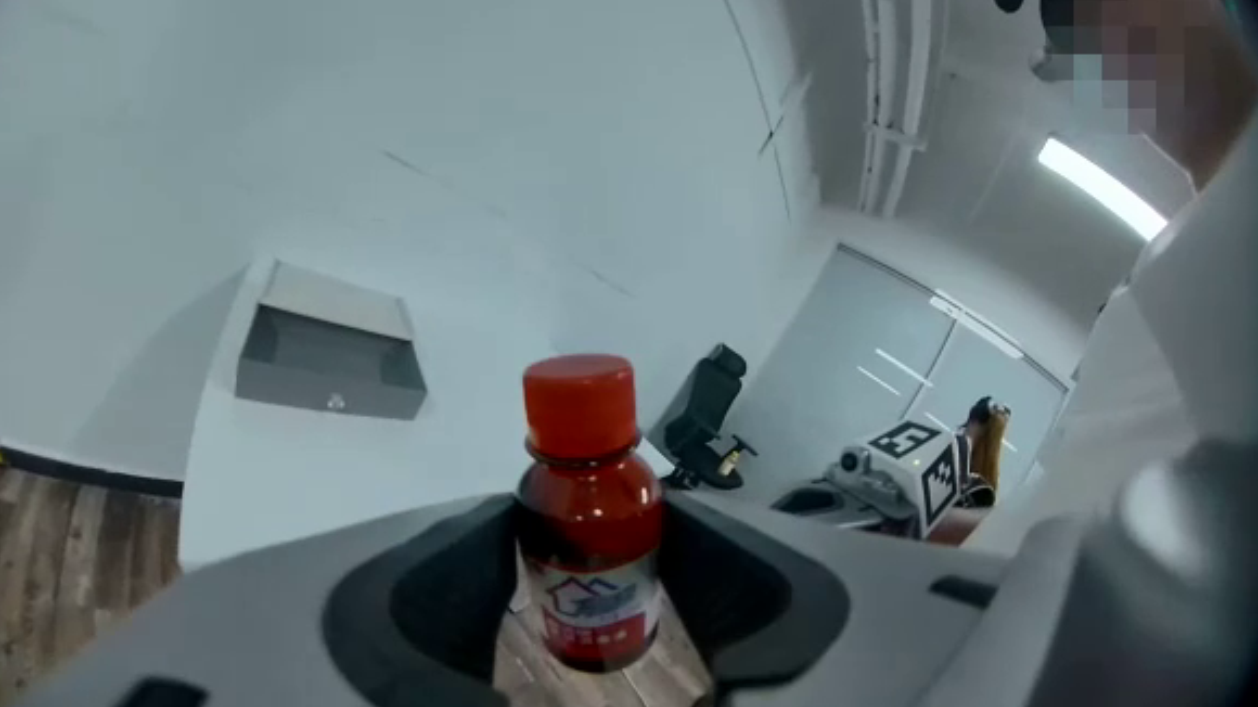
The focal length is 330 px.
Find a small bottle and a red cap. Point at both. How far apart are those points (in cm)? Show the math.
Small bottle: at (591, 497), depth ≈ 9.5 cm
Red cap: at (580, 400), depth ≈ 9.4 cm
Difference in the image plane ≈ 3.1 cm
Depth difference = 9.5 − 9.4 = 0.1 cm
Straight-line distance = √(difference in the image plane² + depth difference²) = √(3.1² + 0.1²) = 3.1 cm
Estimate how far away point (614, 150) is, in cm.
86.7
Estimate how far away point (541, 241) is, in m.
0.89
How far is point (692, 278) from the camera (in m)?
1.53
